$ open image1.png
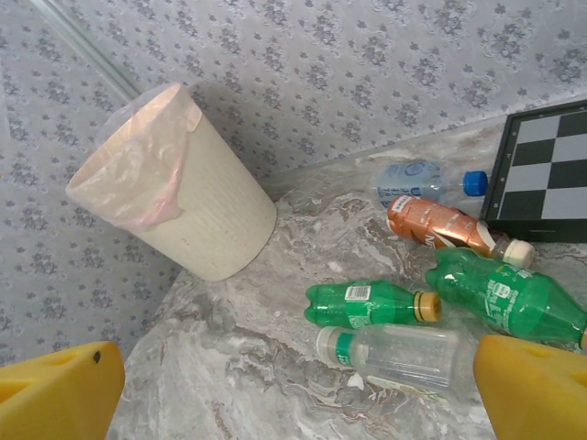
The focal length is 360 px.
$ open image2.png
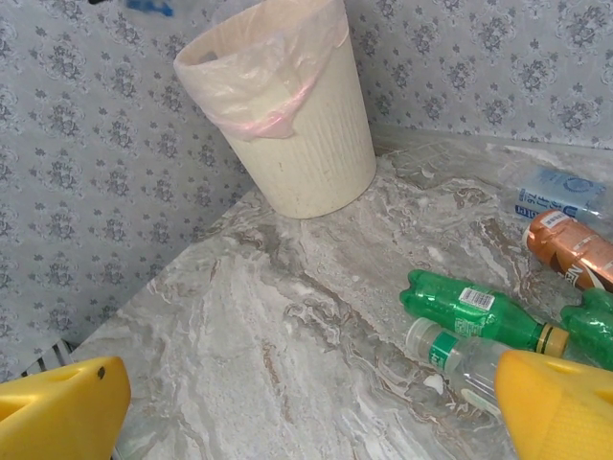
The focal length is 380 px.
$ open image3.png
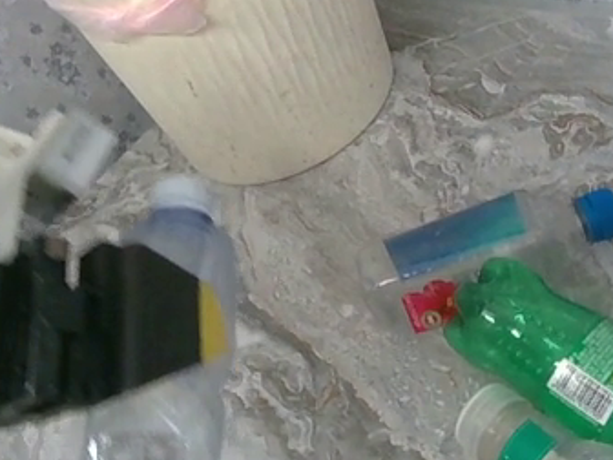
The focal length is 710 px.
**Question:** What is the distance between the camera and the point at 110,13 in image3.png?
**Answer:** 487 mm from the camera.

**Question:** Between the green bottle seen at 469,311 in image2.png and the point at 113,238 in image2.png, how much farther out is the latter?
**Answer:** Just about 318 mm.

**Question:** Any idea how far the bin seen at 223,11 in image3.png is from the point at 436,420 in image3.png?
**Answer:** The distance is about 303 mm.

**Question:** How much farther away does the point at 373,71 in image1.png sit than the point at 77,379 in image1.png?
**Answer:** About 516 mm further away.

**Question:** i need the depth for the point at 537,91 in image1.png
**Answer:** Around 519 mm.

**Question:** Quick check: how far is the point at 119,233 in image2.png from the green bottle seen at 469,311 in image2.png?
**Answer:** I'd say 614 mm.

